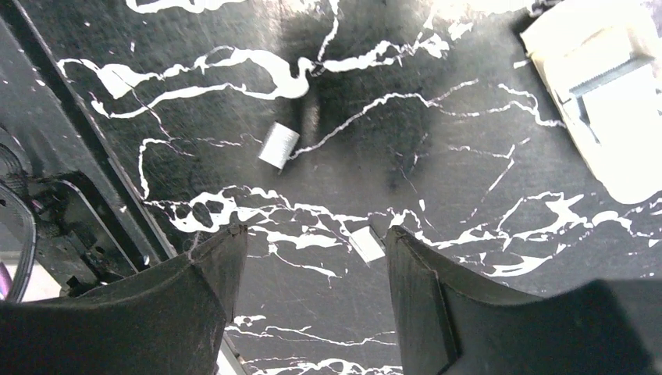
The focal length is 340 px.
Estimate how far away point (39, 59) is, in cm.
15.0
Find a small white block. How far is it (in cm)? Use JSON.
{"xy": [364, 240], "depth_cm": 18.1}
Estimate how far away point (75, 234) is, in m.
0.21
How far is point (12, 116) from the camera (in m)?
0.17
